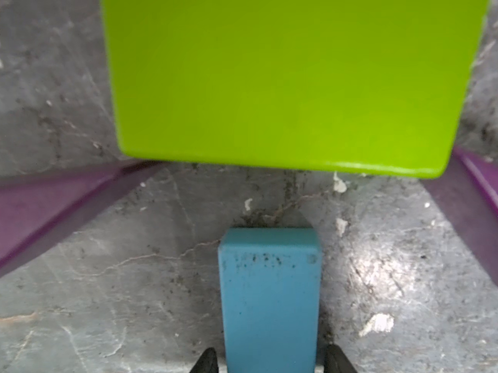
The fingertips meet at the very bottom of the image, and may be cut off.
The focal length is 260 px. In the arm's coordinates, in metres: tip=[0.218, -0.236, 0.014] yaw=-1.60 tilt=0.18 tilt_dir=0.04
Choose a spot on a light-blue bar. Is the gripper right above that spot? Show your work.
Light-blue bar: pixel (269, 318)
Where the gripper would land: (270, 365)
Error right in the picture ≈ 0.000 m
Error up in the picture ≈ 0.029 m
Picture right, in the arm's axes = (cos(yaw), sin(yaw)) = (cos(-1.60), sin(-1.60)) = (-0.029, -1.000)
Picture up, in the arm's axes = (-sin(yaw), cos(yaw)) = (1.000, -0.029)
Move = error right · picture right + error up · picture up = 0.000 · (-0.029, -1.000) + 0.029 · (1.000, -0.029) = (0.029, -0.001) m
Goal = tip + move = (0.218, -0.236) + (0.029, -0.001) = (0.247, -0.237) m
Distance to move = √(0.029² + (-0.001)²) = 0.029 m
Lined up (within 0.02 m)? 0.029 ≥ 0.02, so no
